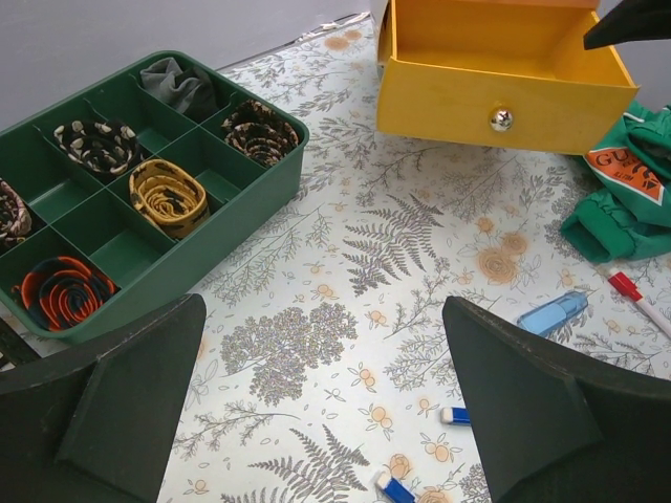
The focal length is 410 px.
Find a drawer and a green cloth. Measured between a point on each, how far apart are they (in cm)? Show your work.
Drawer: pixel (535, 102), depth ≈ 36.8 cm
Green cloth: pixel (623, 220), depth ≈ 45.5 cm
Offset in the image plane ≈ 17.5 cm
Depth offset = 45.5 - 36.8 = 8.7 cm
Distance = √(offset in the image plane² + depth offset²) = √(17.5² + 8.7²) = 19.5 cm
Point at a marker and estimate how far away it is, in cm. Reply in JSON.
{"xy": [451, 414], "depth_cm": 35.4}
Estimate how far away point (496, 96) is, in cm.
36.7
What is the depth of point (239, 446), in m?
0.339
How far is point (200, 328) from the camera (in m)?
0.149
